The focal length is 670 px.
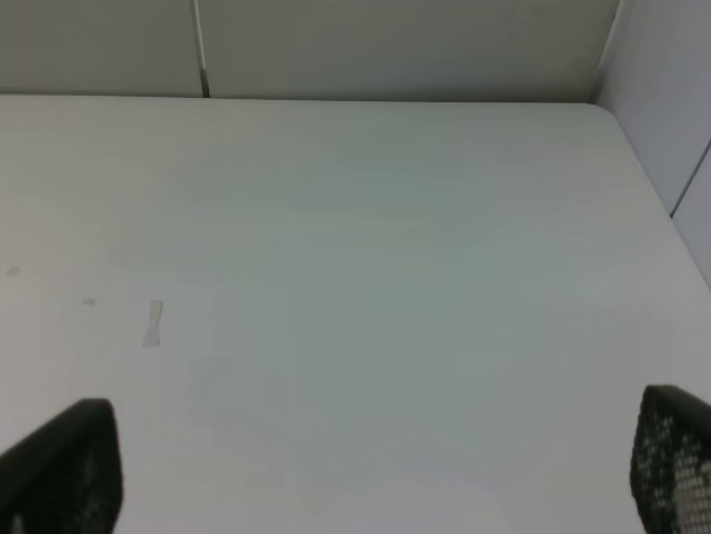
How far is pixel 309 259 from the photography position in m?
0.512

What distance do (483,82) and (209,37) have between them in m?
0.274

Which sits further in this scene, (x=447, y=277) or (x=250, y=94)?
(x=250, y=94)

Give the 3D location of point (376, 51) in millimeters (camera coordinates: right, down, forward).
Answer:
(17, -210, 660)

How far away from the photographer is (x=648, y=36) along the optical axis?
2.015ft

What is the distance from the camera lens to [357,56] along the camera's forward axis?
2.169 feet

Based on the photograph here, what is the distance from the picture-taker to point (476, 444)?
16.35 inches

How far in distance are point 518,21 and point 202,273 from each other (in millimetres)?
390

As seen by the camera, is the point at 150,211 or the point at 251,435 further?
the point at 150,211

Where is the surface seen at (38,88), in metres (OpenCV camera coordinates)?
(-0.308, -0.173, 0.659)

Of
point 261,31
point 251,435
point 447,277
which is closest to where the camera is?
point 251,435

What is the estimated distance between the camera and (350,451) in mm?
406

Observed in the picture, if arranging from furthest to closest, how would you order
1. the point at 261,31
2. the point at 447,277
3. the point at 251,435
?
the point at 261,31, the point at 447,277, the point at 251,435

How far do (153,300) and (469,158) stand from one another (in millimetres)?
306

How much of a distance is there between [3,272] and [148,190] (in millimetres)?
125

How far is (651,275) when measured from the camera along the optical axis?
526 millimetres

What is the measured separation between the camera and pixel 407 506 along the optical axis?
1.265 feet

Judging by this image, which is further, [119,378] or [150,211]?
[150,211]

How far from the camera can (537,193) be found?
58.6 centimetres

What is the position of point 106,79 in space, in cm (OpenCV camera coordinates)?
(-24.3, -18.2, 65.7)

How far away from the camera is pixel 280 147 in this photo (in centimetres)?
60.9

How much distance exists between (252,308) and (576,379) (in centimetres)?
22.5

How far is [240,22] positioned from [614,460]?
48.2 cm
